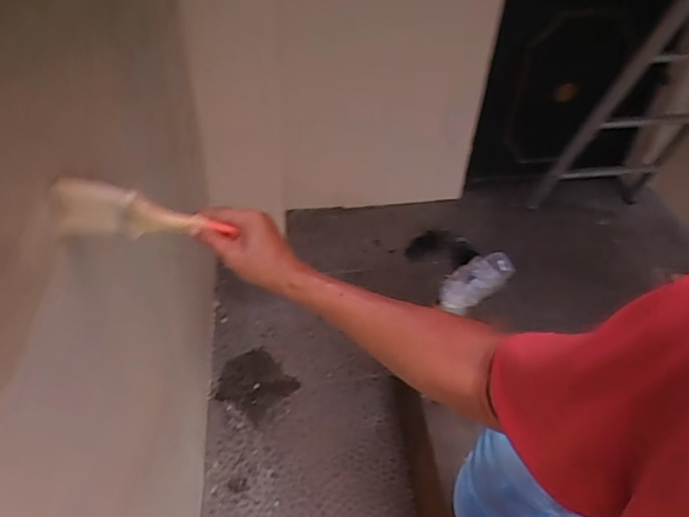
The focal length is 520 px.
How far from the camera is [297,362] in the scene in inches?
66.70

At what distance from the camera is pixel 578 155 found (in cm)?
202.2

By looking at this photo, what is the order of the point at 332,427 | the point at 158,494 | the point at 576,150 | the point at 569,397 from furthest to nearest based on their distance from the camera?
the point at 576,150, the point at 332,427, the point at 158,494, the point at 569,397

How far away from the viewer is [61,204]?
0.551m

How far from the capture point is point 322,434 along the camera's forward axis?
1.530m

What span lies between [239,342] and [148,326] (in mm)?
363

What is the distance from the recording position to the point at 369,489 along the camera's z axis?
4.614 ft

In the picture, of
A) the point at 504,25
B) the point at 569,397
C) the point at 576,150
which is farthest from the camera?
the point at 576,150

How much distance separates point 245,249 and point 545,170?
6.307 ft

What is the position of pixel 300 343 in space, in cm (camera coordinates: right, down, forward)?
(-15.0, 28.7, 174.6)

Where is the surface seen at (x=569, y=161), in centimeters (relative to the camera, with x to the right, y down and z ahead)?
(89.6, -38.4, 205.5)

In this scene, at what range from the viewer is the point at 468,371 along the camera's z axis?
0.466 metres

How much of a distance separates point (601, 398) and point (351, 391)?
4.553 ft

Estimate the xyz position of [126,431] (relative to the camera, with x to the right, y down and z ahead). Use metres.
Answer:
(-0.595, 0.474, 1.410)

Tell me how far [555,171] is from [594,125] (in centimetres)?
23.9

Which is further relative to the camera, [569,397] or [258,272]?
[258,272]

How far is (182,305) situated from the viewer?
161.2 cm

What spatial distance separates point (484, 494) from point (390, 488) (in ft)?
1.768

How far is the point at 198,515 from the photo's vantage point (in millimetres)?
1398

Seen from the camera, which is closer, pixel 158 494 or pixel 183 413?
pixel 158 494

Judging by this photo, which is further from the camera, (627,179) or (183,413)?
(627,179)

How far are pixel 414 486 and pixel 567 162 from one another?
1.388 metres

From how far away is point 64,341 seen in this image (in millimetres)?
1331
